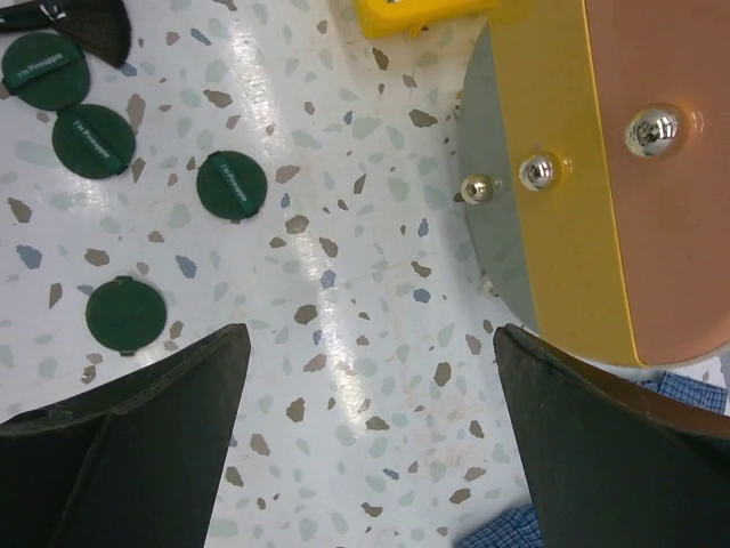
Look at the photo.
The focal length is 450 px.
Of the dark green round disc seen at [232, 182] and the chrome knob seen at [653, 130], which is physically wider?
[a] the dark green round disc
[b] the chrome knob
a
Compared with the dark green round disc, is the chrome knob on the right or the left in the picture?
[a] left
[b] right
b
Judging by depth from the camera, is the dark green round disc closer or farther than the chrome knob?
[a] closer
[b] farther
b
